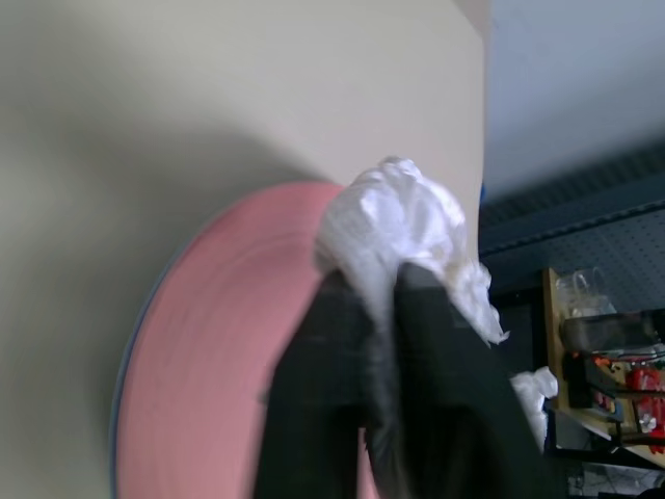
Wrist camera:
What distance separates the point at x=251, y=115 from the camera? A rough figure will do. 9 inches
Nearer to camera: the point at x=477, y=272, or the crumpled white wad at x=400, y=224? the crumpled white wad at x=400, y=224
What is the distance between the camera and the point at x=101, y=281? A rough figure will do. 6 inches
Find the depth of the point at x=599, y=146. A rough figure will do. 35 inches
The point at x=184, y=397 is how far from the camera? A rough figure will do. 6 inches
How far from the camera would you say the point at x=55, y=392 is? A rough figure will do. 5 inches
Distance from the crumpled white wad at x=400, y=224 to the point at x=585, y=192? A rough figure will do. 43 inches
